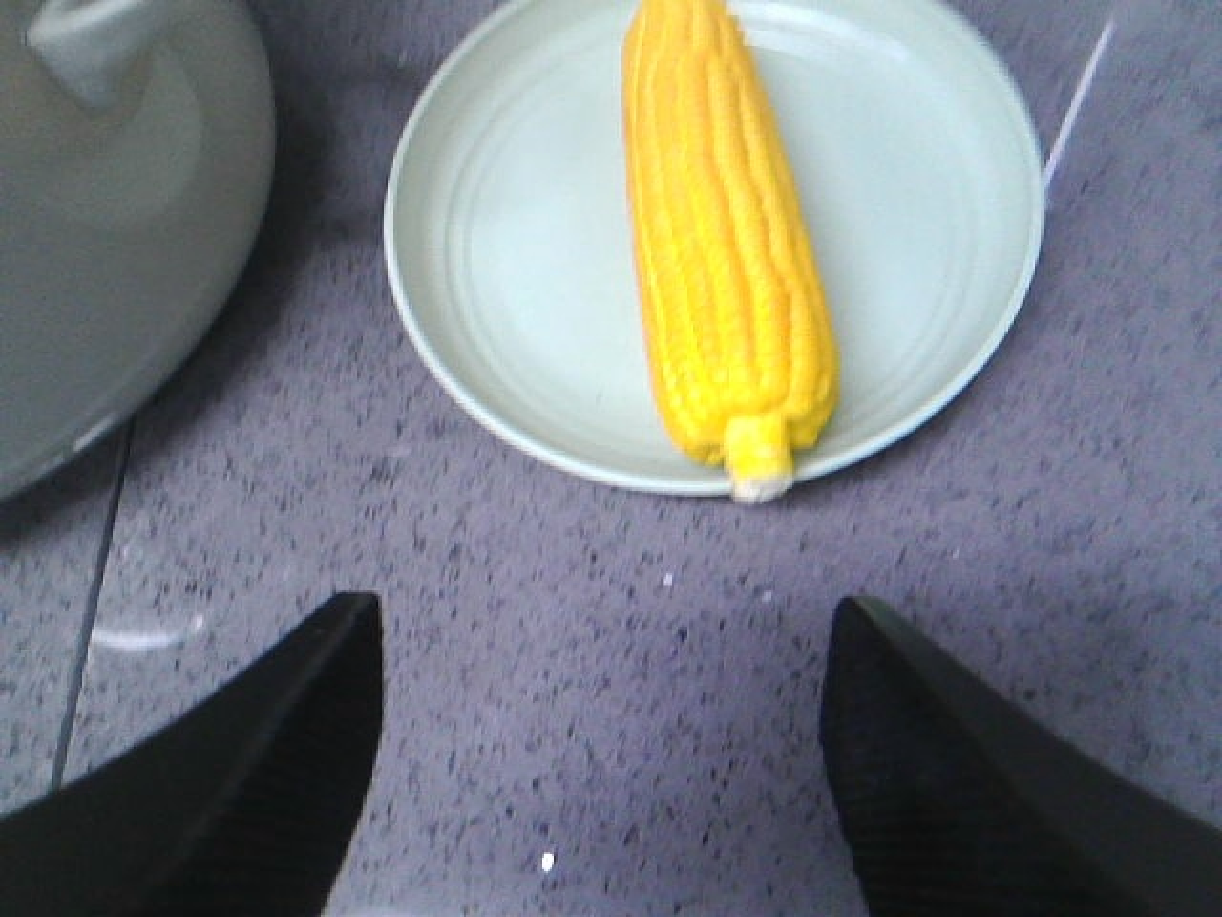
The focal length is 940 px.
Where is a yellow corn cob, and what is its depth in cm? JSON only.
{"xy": [745, 367], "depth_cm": 22.9}
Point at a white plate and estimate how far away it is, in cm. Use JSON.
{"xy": [905, 125], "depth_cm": 30.4}
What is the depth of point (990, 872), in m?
0.076
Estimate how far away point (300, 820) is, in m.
0.091
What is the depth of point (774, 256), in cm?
24.2
